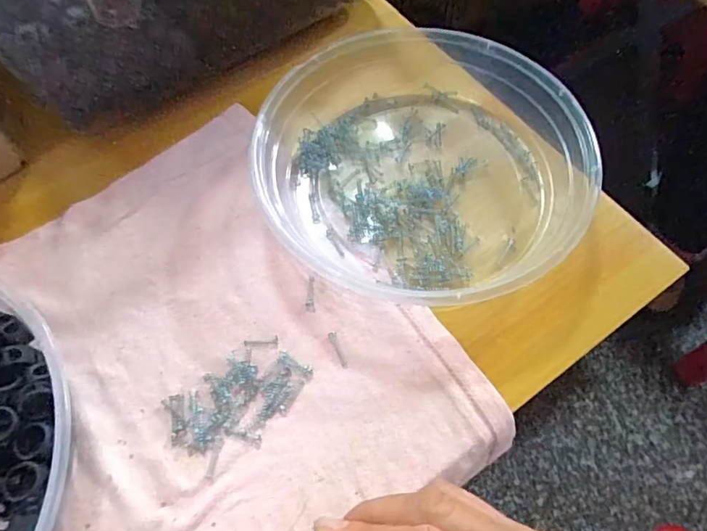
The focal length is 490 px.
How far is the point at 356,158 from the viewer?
337 millimetres

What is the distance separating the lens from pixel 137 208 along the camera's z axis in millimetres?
324

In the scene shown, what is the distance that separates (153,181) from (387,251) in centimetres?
16.4

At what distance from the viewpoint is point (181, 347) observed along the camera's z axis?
0.282 meters

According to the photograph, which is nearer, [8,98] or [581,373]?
[8,98]

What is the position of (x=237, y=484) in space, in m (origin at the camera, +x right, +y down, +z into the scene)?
(-0.058, 0.110, 0.248)

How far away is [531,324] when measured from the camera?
281 millimetres

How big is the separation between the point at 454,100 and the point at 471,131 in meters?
0.031

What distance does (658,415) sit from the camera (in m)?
0.767

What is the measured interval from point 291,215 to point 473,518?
0.669 ft

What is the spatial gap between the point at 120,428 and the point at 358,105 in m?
0.257

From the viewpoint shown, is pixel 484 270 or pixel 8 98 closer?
pixel 484 270

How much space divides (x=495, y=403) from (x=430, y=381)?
0.117 ft

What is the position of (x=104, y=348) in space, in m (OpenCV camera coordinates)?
(-0.140, 0.047, 0.282)

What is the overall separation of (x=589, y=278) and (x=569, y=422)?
0.570 m

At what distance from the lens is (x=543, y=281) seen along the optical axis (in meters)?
0.290

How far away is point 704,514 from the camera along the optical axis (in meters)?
0.700

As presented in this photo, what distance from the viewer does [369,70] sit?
1.222 feet

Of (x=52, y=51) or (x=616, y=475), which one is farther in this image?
(x=616, y=475)

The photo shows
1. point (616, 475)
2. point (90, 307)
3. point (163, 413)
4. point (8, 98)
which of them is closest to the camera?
point (163, 413)

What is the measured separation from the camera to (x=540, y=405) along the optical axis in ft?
2.565

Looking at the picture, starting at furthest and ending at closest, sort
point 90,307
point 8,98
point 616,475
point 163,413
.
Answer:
point 616,475 → point 8,98 → point 90,307 → point 163,413

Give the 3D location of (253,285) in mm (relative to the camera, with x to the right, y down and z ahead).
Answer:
(-60, 12, 298)
